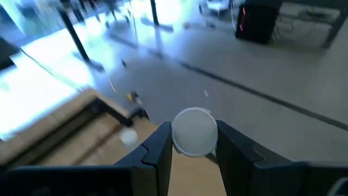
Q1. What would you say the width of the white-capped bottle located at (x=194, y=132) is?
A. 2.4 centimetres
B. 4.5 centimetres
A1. A.

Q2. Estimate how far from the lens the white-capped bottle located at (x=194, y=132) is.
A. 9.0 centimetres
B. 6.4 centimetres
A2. A.

